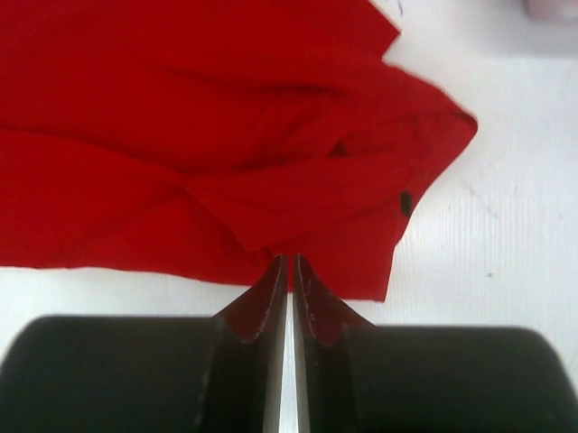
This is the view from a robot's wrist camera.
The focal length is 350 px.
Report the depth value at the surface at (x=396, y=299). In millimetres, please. Approximately 303 millimetres.
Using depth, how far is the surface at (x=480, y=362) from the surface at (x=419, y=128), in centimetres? I'd say 27.6 centimetres.
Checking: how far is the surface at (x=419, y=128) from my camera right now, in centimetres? Around 27.9 centimetres.
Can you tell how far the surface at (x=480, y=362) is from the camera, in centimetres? Approximately 3.1 centimetres.
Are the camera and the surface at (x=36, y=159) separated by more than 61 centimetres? No
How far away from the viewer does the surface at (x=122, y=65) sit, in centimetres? It's roughly 30.1 centimetres from the lens.
